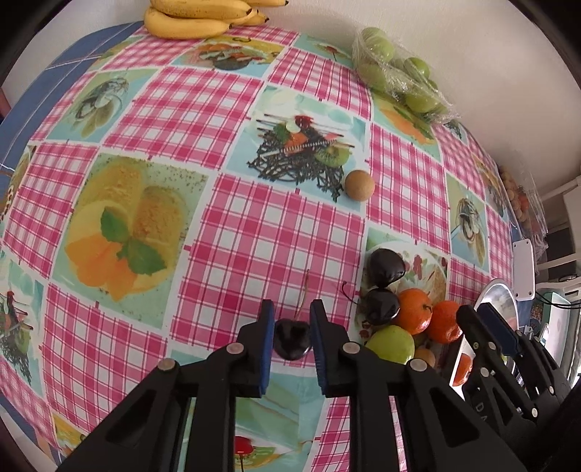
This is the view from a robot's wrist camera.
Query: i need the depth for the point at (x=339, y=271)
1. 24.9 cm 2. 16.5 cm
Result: 2. 16.5 cm
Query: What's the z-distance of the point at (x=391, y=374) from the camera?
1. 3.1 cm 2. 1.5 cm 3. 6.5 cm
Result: 3. 6.5 cm
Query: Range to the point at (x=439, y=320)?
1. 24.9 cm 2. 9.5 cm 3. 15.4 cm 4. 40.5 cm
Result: 3. 15.4 cm
